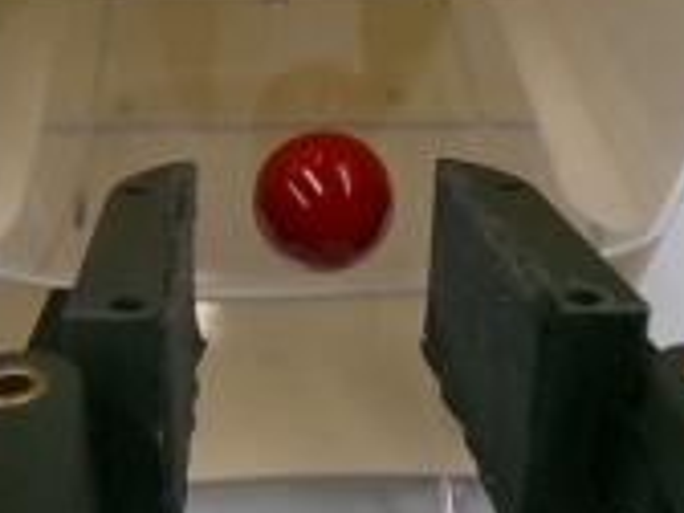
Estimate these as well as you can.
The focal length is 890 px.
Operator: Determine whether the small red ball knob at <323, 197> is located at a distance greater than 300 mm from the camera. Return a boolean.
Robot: False
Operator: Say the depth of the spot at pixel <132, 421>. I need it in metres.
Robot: 0.07
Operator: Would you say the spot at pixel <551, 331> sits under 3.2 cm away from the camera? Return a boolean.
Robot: False
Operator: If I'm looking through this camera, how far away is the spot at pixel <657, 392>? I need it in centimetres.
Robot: 7
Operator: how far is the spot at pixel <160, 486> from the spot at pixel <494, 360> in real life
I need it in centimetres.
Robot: 3
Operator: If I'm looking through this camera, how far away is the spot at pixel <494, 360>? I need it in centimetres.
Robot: 9
